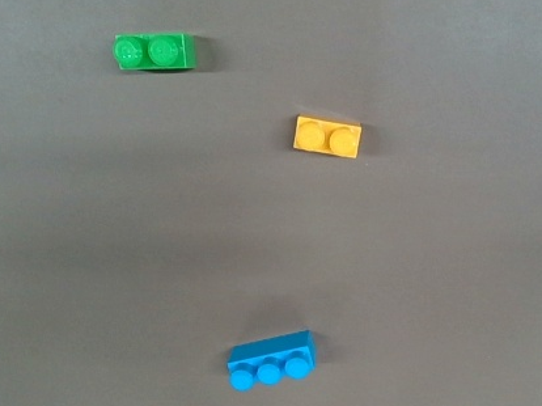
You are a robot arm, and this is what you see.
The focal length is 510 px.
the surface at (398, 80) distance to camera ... 50.8 cm
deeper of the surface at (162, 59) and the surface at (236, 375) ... The surface at (236, 375)
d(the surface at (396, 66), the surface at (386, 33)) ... 3.2 cm
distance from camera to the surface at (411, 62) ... 50.2 cm
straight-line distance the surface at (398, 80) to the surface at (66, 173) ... 36.4 cm
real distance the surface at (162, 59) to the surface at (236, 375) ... 33.8 cm
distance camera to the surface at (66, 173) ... 57.1 cm
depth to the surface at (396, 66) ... 50.5 cm
